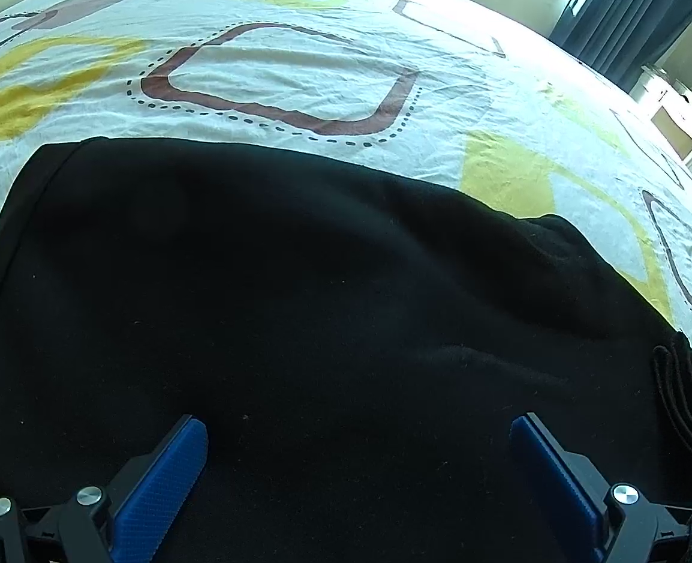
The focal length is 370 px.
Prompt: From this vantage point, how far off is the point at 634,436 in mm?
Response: approx. 150 mm

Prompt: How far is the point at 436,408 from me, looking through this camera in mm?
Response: approx. 120 mm

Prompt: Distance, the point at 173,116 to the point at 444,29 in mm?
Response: approx. 573 mm

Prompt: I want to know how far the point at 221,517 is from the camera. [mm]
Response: approx. 87 mm

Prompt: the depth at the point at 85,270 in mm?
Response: approx. 112 mm

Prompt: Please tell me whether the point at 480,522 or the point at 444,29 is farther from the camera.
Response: the point at 444,29

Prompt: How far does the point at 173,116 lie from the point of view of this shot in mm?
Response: approx. 217 mm

